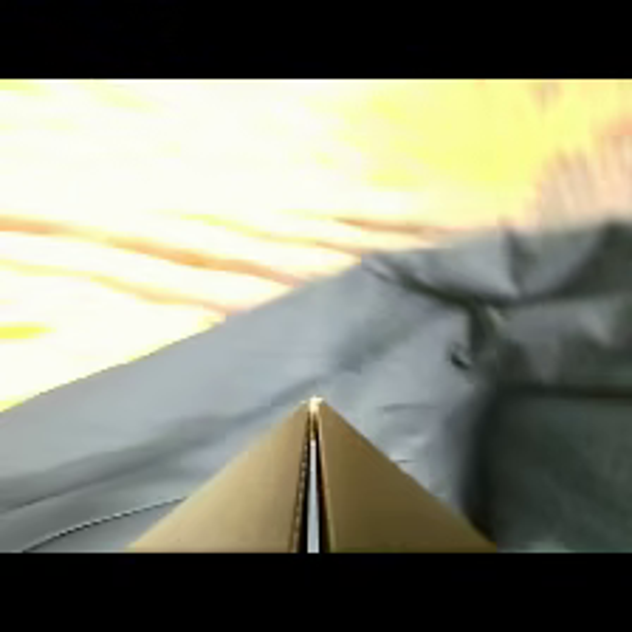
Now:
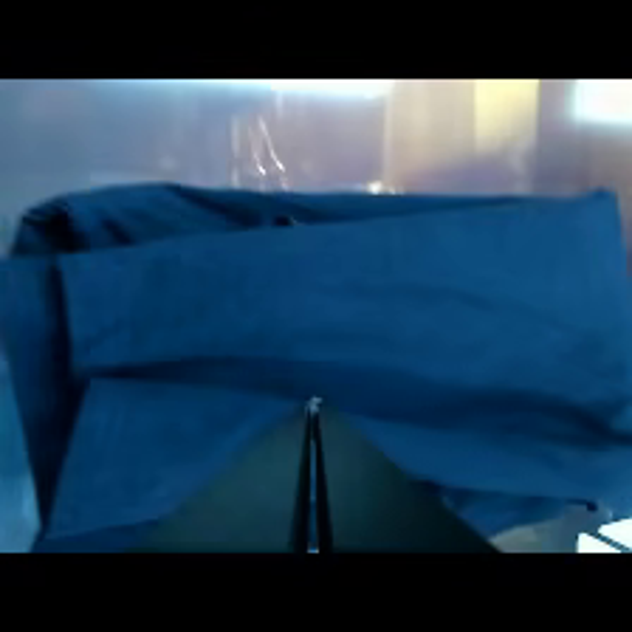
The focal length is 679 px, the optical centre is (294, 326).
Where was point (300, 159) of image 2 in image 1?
out of view
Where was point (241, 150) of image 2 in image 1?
out of view
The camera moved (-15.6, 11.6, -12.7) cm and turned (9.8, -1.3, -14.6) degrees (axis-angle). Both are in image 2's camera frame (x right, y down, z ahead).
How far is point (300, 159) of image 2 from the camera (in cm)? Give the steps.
Match in image 1: out of view, so can't triangulate
Depth ≈ 34.4 cm
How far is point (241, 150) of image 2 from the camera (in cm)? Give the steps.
Match in image 1: out of view, so can't triangulate
Depth ≈ 33.3 cm
